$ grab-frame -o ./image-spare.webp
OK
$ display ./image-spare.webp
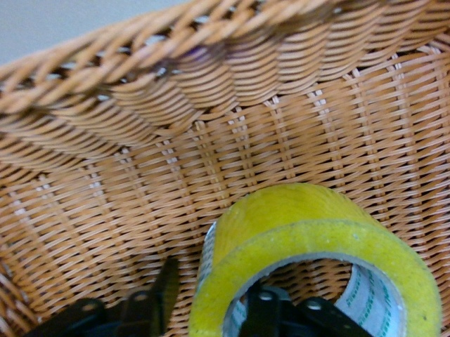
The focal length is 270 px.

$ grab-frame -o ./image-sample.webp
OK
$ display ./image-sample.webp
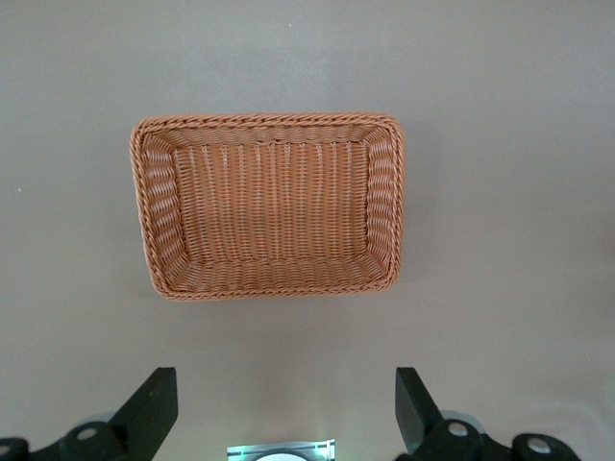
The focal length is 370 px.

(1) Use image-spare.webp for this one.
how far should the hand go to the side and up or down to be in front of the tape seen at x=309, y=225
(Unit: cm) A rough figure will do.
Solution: Right by 4 cm and up by 5 cm
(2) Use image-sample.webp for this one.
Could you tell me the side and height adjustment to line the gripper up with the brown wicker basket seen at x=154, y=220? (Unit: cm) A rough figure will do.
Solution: Left by 20 cm and up by 5 cm
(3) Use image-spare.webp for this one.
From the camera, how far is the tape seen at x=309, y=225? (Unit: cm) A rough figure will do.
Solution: 11 cm
